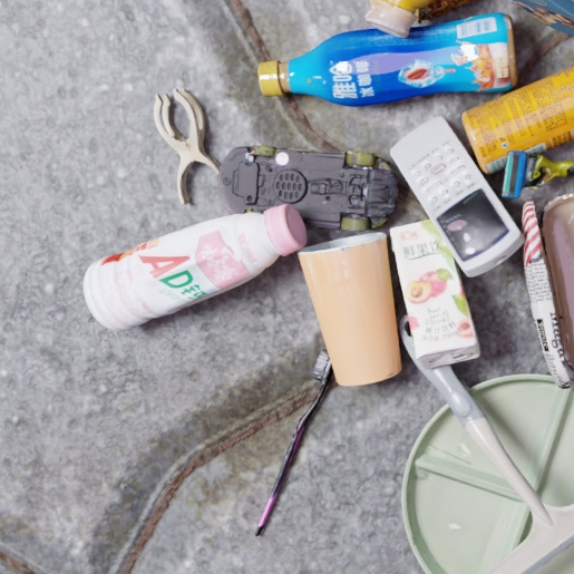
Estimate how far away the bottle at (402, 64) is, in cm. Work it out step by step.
Opposite edges: (257, 76), (515, 51)
Physical size ≈ 22.0 cm
Size in the image = √((515 − 257)² + (76 − 51)²) = 259 px
Focal length ≈ 1020 px
Distance from the camera = focal length × physical size ÷ size in the image = 1020 × 22.0 ÷ 259 = 86.6 cm
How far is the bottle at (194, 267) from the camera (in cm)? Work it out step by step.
Opposite edges: (86, 305), (304, 223)
Physical size ≈ 20.1 cm
Size in the image = √((304 − 86)² + (305 − 223)²) = 233 px
Distance from the camera = focal length × physical size ÷ size in the image = 1020 × 20.1 ÷ 233 = 88.0 cm
